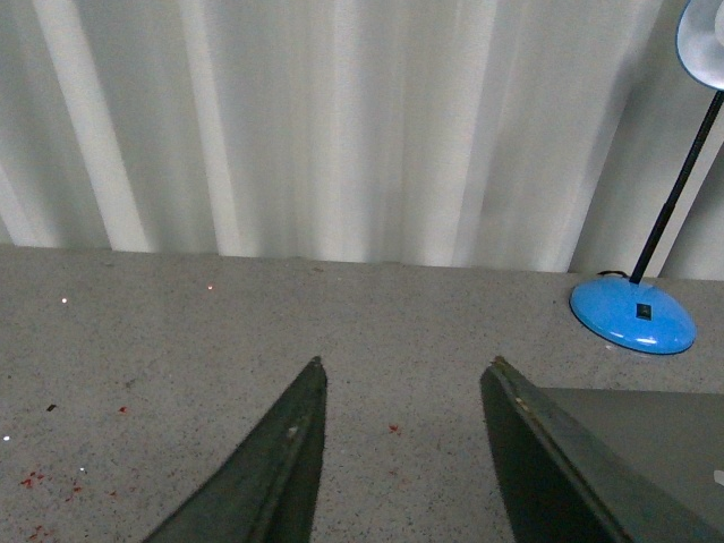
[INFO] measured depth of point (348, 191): 0.576 m
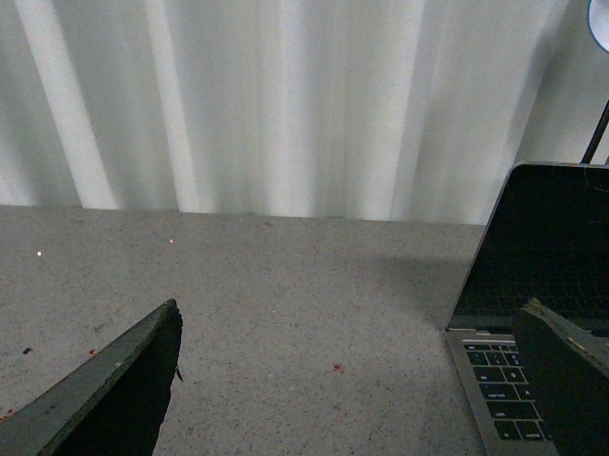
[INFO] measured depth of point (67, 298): 0.461 m
